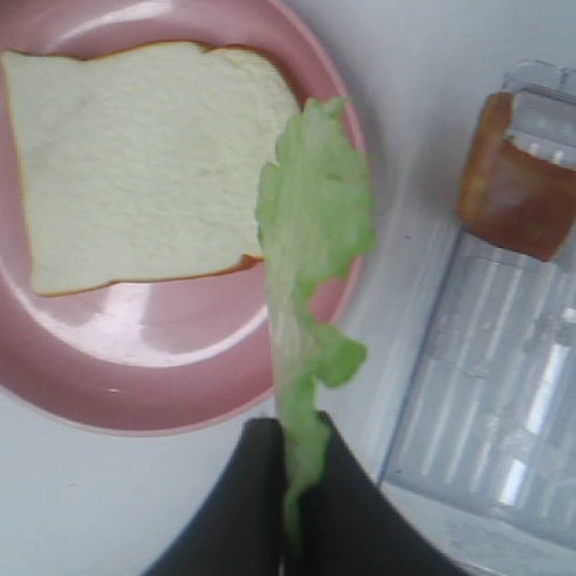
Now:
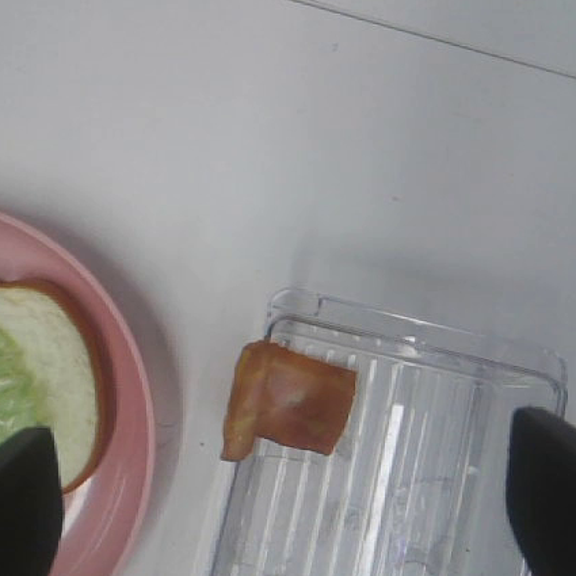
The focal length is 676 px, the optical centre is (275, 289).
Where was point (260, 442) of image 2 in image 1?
[470, 241]
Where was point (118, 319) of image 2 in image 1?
[341, 85]
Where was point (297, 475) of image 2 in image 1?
[508, 279]
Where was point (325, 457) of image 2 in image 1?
[542, 264]
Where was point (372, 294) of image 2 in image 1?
out of view
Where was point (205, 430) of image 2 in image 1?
[413, 224]
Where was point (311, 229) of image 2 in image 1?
[555, 10]
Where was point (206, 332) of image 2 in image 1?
[424, 121]
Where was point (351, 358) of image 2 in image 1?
out of view
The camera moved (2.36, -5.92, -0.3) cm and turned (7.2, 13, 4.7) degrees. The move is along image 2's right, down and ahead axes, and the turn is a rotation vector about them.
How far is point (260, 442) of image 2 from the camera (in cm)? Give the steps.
Same point in image 1: (470, 241)
Lens distortion: small
With the camera's turn undone = (470, 241) rotated by (-7.2, -13, -4.7) degrees = (310, 317)
Disparity in y = 317 − 442 = -125 px
Pixels from centre = 317 − 289 = 28 px
Depth = (focal length × move down − pixels from centre × move ahead) / disparity = (676 × (-5.92) − 28 × (-0.3)) / (-125) = (-4001.92 − (-8.4)) / (-125) = -3993.52 / (-125) = 31.9 cm
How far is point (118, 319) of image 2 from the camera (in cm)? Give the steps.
Same point in image 1: (341, 85)
Lens distortion: small
With the camera's turn undone = (341, 85) rotated by (-7.2, -13, -4.7) degrees = (174, 176)
Disparity in y = 176 − 319 = -143 px
Pixels from centre = 176 − 289 = -113 px
Depth = (focal length × move down − pixels from centre × move ahead) / disparity = (676 × (-5.92) − (-113) × (-0.3)) / (-143) = (-4001.92 − 33.9) / (-143) = -4035.82 / (-143) = 28.2 cm
